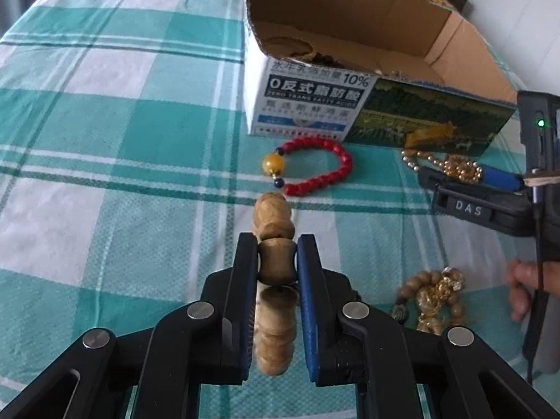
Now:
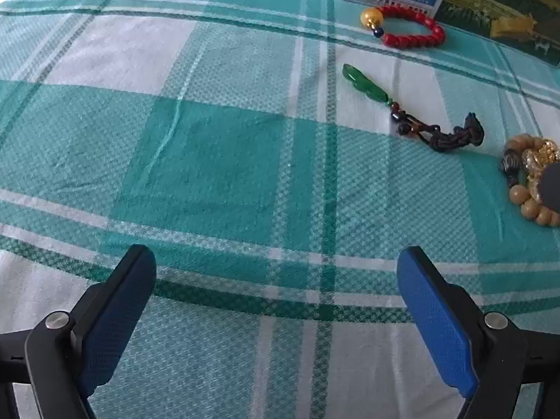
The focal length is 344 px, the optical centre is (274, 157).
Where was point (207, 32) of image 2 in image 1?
[115, 206]
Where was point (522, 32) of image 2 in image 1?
[440, 137]
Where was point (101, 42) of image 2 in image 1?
[24, 218]
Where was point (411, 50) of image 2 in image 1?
[313, 194]
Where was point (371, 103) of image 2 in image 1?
hidden
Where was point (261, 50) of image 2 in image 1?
[164, 226]
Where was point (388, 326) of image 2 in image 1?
out of view
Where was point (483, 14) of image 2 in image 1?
[397, 130]
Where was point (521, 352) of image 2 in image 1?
on the gripper
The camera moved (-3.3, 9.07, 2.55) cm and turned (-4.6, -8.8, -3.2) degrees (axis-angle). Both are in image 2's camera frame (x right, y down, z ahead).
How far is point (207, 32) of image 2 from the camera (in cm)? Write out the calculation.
Match in image 1: (115, 206)
Lens distortion: too large to triangulate
Depth by eye ≈ 20.7 cm
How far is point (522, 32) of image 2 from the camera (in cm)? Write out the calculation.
Match in image 1: (440, 137)
Lens distortion: too large to triangulate
Depth by eye ≈ 25.8 cm
